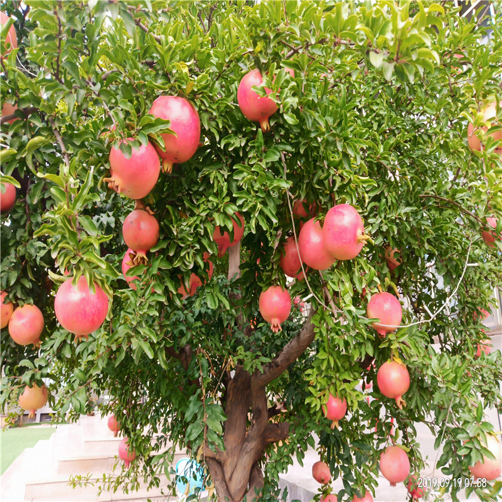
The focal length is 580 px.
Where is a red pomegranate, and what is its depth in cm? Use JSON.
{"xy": [179, 127], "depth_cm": 80.7}
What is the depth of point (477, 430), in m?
0.993
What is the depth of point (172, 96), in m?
0.823
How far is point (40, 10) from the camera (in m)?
0.733
